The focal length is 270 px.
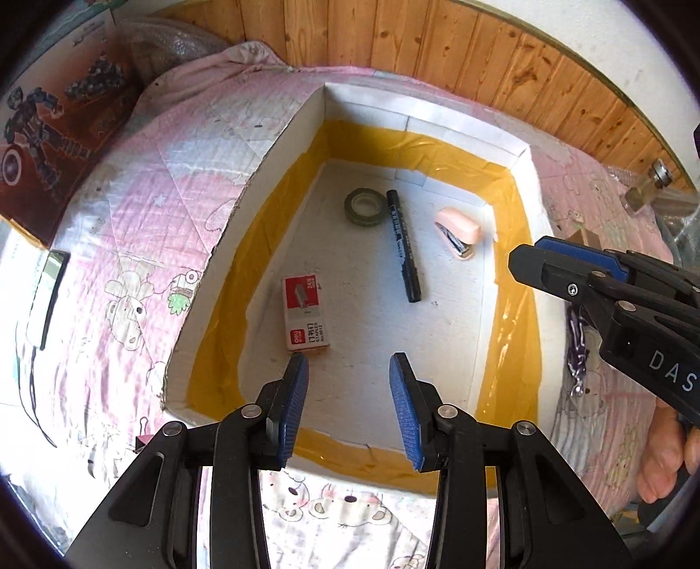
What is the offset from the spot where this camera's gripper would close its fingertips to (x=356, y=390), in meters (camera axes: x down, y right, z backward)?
(0.056, 0.010, -0.104)

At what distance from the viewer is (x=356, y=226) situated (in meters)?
0.29

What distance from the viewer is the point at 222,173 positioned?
31.8 cm

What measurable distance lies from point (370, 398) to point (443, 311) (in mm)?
113

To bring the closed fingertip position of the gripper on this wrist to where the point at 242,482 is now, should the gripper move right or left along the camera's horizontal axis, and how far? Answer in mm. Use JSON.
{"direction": "left", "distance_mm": 25}

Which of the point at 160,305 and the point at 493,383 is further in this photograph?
the point at 160,305

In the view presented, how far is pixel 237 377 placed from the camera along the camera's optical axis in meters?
0.21

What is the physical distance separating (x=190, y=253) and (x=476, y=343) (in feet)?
1.09

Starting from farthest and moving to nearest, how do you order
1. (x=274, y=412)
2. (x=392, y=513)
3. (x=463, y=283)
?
1. (x=463, y=283)
2. (x=392, y=513)
3. (x=274, y=412)

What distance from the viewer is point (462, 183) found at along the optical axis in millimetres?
286

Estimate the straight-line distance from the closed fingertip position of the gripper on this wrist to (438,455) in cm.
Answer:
7.3

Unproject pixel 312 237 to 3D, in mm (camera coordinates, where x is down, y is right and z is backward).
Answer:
(-57, -36, -286)

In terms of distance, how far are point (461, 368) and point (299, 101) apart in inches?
18.54

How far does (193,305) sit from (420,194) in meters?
0.28

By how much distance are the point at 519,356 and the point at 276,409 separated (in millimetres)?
190

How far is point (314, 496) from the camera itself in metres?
0.20

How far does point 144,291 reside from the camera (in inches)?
10.09

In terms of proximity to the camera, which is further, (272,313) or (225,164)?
(225,164)

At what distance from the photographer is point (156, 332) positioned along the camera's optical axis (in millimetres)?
241

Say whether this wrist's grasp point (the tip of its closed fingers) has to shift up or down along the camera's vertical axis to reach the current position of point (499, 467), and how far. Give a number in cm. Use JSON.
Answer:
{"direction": "down", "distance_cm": 2.2}

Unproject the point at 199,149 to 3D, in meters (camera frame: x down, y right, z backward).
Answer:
(-0.221, -0.231, -0.336)

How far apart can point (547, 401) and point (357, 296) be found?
0.635 feet

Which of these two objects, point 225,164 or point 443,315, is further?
point 225,164

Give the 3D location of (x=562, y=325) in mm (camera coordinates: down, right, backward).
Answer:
(23, 145, -137)

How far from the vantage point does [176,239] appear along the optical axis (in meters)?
0.28

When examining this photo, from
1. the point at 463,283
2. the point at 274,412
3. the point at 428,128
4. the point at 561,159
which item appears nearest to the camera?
the point at 274,412

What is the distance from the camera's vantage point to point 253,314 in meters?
0.23
